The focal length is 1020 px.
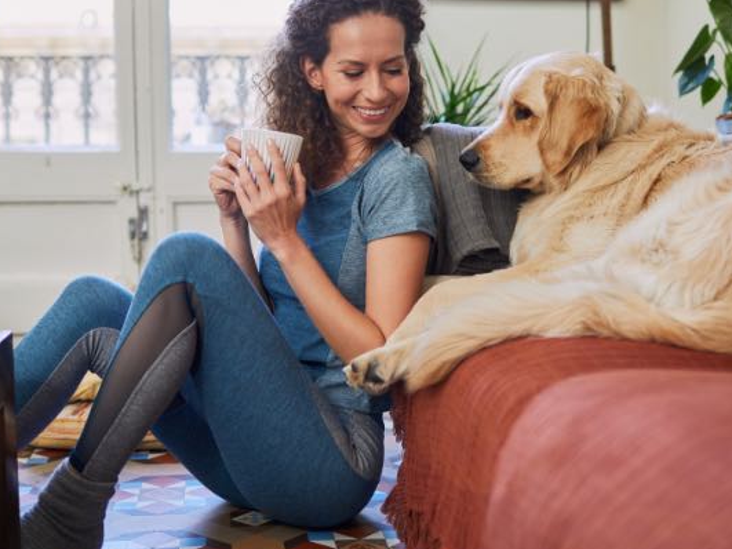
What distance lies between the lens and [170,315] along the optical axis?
146 centimetres

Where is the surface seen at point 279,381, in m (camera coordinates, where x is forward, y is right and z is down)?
(1.49, -0.13, 0.16)

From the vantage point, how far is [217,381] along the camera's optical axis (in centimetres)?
150

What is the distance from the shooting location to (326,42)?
1.64 meters

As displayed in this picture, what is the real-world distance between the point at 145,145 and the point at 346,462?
2252mm

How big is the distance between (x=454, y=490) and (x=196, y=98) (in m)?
2.79

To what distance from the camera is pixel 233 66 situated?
12.1 ft

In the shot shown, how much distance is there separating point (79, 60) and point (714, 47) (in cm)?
217

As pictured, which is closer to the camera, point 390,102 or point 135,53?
point 390,102

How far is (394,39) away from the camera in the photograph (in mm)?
1611

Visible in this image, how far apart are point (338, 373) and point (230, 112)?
224cm

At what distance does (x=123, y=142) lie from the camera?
11.7 feet

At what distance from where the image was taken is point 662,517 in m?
0.66

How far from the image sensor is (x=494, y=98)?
348 centimetres

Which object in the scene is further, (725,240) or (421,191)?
(421,191)

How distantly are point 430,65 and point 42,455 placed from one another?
1.93m

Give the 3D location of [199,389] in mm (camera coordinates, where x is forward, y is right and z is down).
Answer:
(1537, -252, 173)

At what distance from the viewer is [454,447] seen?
1117 millimetres

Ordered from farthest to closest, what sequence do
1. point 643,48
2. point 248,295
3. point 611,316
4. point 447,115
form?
point 643,48 > point 447,115 > point 248,295 > point 611,316

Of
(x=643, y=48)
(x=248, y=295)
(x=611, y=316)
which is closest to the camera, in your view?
(x=611, y=316)

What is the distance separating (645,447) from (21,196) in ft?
10.4

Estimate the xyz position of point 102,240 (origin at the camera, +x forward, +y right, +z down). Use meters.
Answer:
(3.58, -0.93, -0.12)

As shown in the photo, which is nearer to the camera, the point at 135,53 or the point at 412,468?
the point at 412,468
